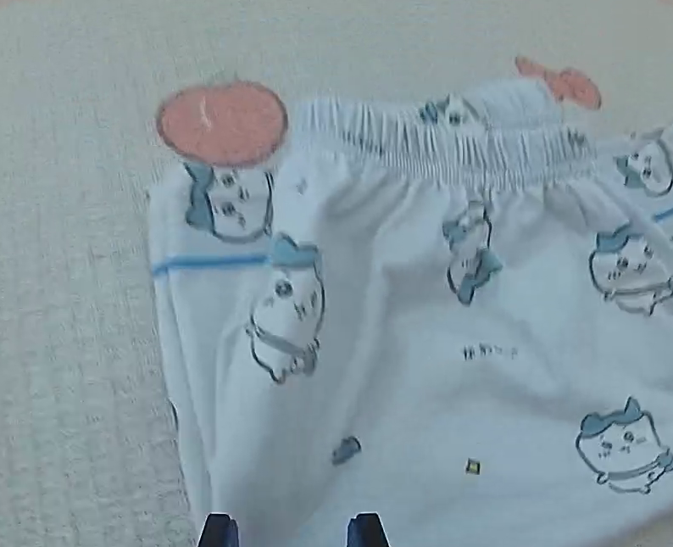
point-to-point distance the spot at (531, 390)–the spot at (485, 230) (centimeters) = 5.3
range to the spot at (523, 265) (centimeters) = 16.4
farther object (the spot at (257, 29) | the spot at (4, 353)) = spot at (257, 29)
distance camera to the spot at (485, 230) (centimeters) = 16.6
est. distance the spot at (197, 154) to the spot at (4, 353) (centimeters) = 9.8
